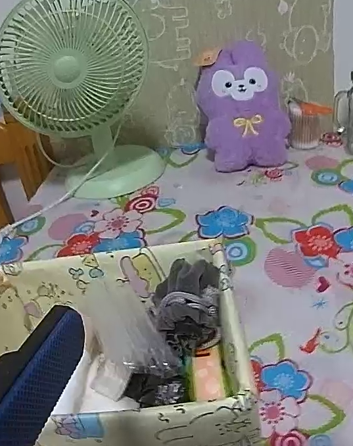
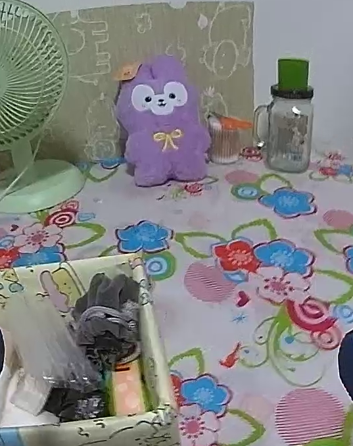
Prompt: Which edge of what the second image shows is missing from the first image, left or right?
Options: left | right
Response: right

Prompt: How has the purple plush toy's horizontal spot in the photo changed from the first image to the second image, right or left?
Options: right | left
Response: left

